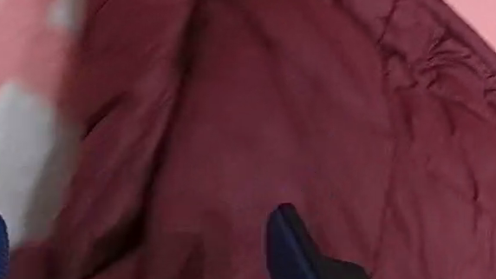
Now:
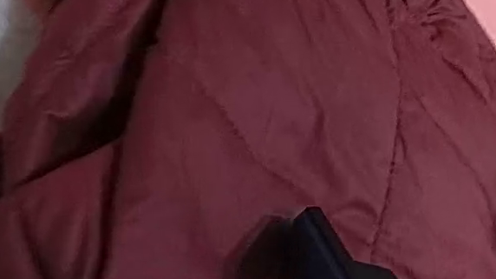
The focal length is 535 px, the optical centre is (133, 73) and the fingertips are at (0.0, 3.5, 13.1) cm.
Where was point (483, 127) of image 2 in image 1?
[494, 156]
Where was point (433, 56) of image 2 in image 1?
[434, 104]
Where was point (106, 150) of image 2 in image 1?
[133, 260]
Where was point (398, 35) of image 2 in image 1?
[395, 97]
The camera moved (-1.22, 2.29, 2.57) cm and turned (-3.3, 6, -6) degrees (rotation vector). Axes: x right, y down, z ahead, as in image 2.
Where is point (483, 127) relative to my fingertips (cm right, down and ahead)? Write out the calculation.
In image 1: (494, 156)
Lens distortion: too large to triangulate
Depth by eye ≈ 21.1 cm
Right of the camera ≈ 16.4 cm
Down from the camera ≈ 2.5 cm
Offset = (right, down, depth) - fingertips = (16.4, 2.5, 21.1) - (0.0, 3.5, 13.1) = (16.4, -1.0, 8.0) cm
If I closed now, would that point be between the fingertips? no
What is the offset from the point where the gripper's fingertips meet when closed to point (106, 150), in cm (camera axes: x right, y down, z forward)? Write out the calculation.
In image 1: (133, 260)
Lens distortion: too large to triangulate
Depth by eye ≈ 11.2 cm
Right of the camera = (x - centre x) · depth / focal length = (106 - 133) · 11.2 / 535 = -0.6 cm
Down from the camera = (y - centre y) · depth / focal length = (150 - 73) · 11.2 / 535 = 1.6 cm
Offset = (right, down, depth) - fingertips = (-0.6, 1.6, 11.2) - (0.0, 3.5, 13.1) = (-0.6, -1.9, -1.9) cm
If I closed now, would that point be between the fingertips? no
